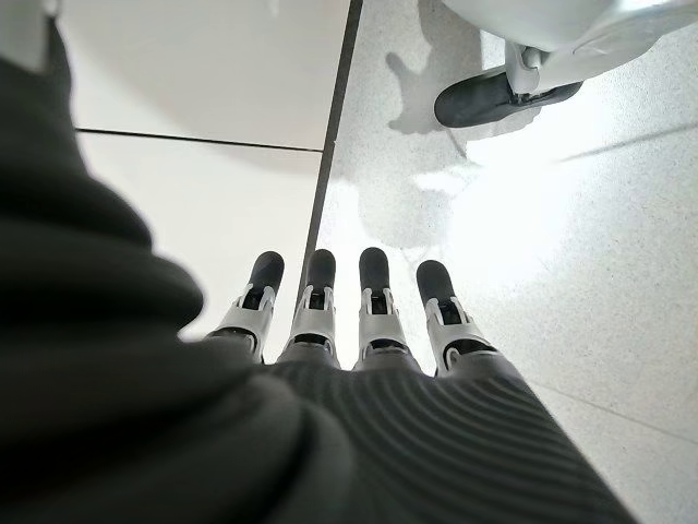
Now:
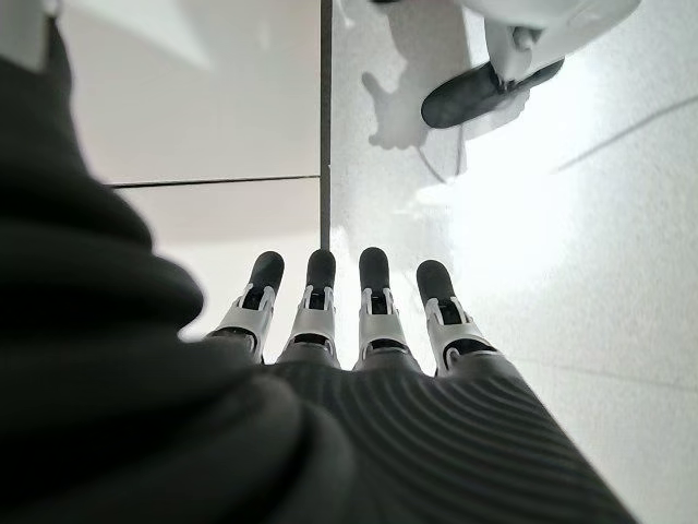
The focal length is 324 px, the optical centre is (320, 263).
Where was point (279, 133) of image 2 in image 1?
[289, 103]
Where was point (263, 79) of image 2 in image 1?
[281, 45]
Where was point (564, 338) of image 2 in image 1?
[521, 347]
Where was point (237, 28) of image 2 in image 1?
out of view
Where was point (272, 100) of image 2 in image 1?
[287, 69]
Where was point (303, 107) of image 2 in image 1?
[318, 79]
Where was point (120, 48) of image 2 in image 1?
out of view
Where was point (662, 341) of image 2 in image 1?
[609, 365]
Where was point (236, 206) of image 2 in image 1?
[234, 171]
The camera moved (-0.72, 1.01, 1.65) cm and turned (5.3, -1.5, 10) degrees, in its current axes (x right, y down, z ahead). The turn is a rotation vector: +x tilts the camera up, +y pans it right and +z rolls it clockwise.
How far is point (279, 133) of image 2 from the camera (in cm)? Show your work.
In image 1: (289, 103)
Lens distortion: small
Without the rotation = (289, 103) rotated by (-5.3, 1.5, -10) degrees = (275, 146)
Shift in y = 146 - 133 = 13 px
Pixels from centre = 146 - 263 = -117 px
Depth = (focal length * move down - pixels from centre * move ahead) / shift = (324 * 1.01 - (-117) * 1.65) / 13 = (327.24 - (-193.05)) / 13 = 520.29 / 13 = 40.0 cm
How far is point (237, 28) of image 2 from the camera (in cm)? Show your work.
In image 1: out of view, so can't triangulate
Estimated depth: about 31.4 cm
